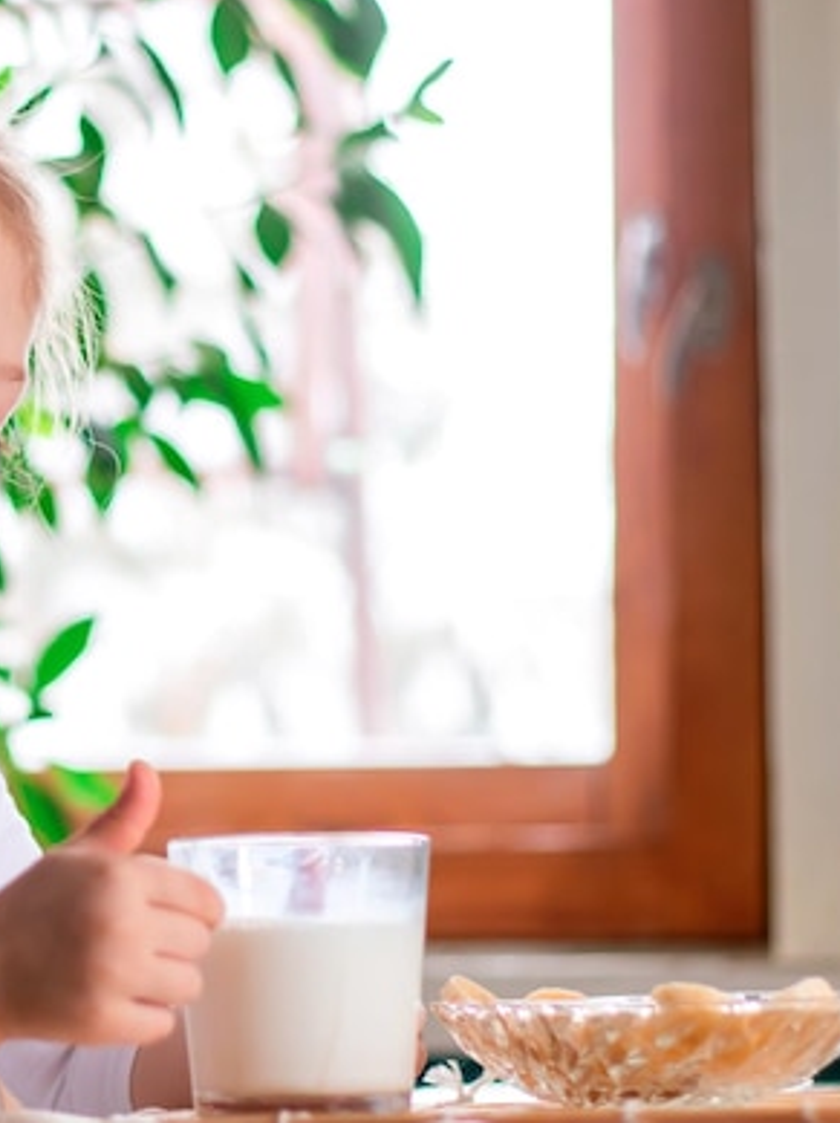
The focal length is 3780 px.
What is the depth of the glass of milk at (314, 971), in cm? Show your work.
Endpoints: (298, 832), (298, 1110)
Actual size: about 8.5 cm
Apparent size = 1110 - 832 = 278 px
Distance from the camera = focal length * actual size / apparent size = 3780 * 8.5 / 278 = 115.6 cm
